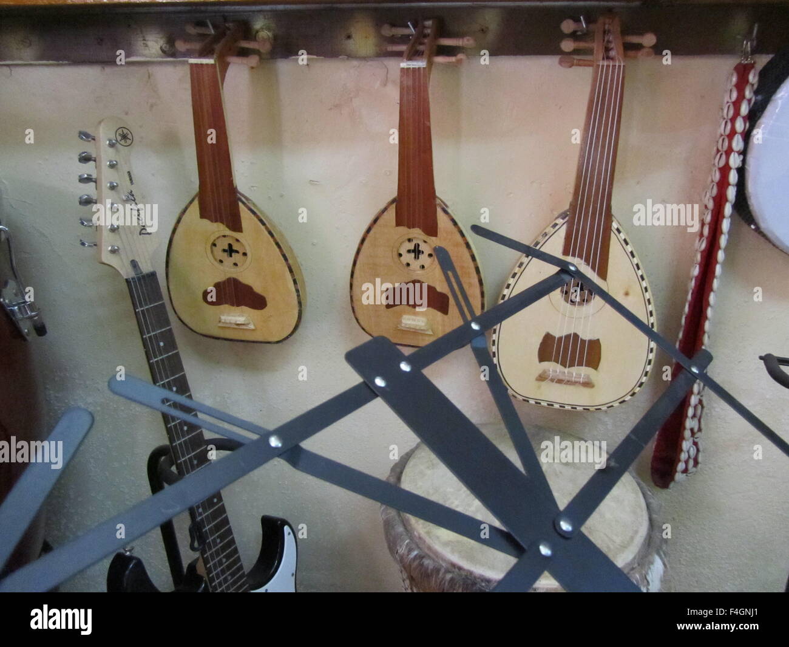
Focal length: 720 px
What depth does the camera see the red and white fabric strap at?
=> Maybe 89.6cm.
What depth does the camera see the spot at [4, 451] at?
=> Maybe 82.9cm.
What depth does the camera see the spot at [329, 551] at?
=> Maybe 117.9cm.
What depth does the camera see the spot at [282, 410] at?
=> Maybe 110.0cm.
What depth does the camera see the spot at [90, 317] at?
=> Maybe 106.9cm.
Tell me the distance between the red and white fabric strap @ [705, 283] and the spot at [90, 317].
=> Somewhere around 86.1cm.
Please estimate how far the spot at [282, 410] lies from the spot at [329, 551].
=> Estimated: 26.3cm.
